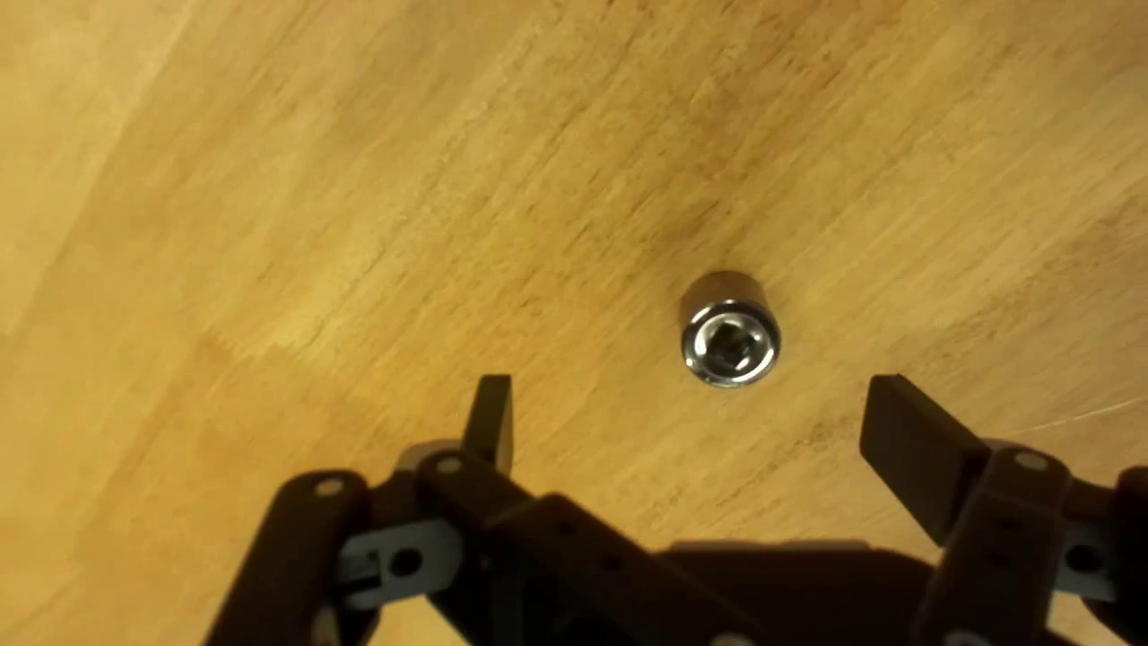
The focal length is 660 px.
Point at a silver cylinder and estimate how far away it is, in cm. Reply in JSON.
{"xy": [731, 333], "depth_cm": 18.1}
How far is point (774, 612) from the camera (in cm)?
8.3
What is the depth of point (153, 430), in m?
0.25
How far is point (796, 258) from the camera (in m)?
0.20
